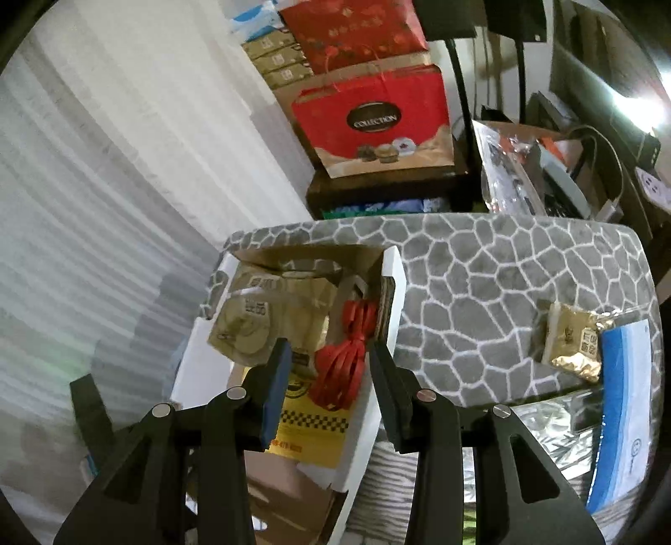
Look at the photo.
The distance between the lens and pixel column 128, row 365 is 40.0 cm.
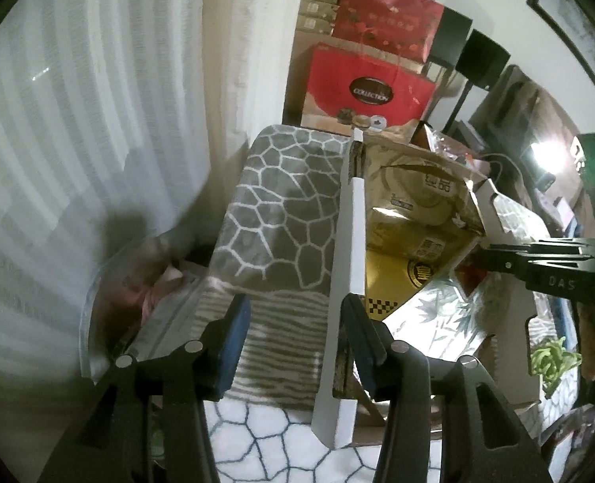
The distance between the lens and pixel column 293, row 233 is 20.9 cm.
